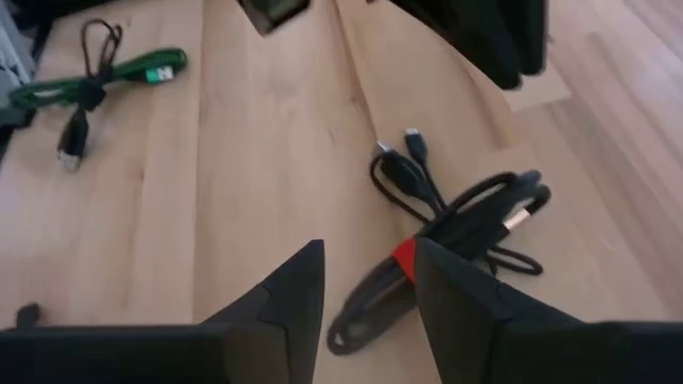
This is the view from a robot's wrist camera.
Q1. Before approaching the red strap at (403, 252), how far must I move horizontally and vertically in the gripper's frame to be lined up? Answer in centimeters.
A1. Go 2.1 cm to the right and 3.1 cm down.

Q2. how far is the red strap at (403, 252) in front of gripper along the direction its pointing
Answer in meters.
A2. 0.055 m along the approach axis.

